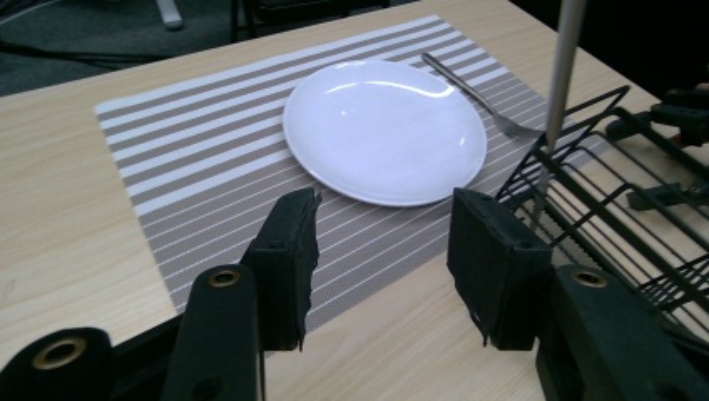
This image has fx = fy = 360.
Measured from the camera, the point at (169, 79) is 15.4 inches away.
distance from the point at (12, 209) to the point at (475, 107) is roughly 17.5 inches
Seen from the camera, the point at (644, 149) lies at a depth of 15.8 inches.
In camera coordinates, the point at (485, 179) has a depth of 13.9 inches.
Measured in 3D, the distance from the point at (485, 179) to the point at (169, 79) is 13.7 inches.
Looking through the camera, the point at (221, 101) is about 14.9 inches away.
In this photo, of the point at (627, 299) and the point at (12, 209), the one closer to the camera is the point at (627, 299).
The image puts the point at (475, 107) at a depth of 16.3 inches.
